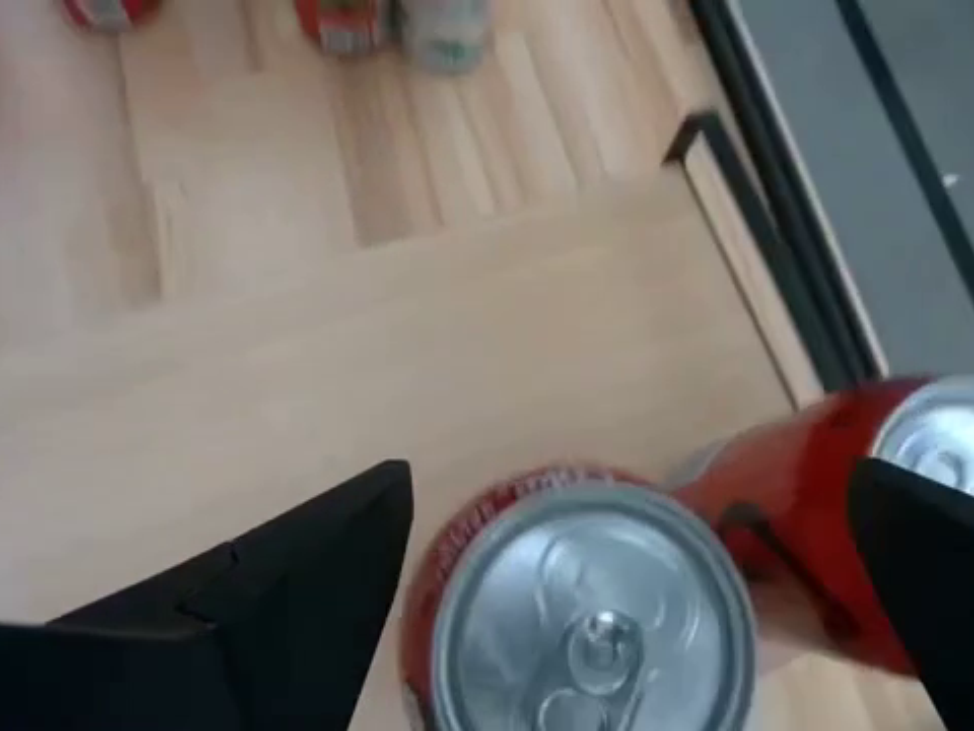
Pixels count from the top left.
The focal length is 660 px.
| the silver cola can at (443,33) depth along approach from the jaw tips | 35.6 centimeters |
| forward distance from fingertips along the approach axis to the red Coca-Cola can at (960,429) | 2.4 centimeters |
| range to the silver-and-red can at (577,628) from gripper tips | 2.6 centimeters |
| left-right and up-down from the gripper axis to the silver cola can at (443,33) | Left by 9.3 centimeters / up by 10.9 centimeters |
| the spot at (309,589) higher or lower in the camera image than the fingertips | Lower |
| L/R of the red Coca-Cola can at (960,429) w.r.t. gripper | Right |
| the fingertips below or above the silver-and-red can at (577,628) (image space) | Above |
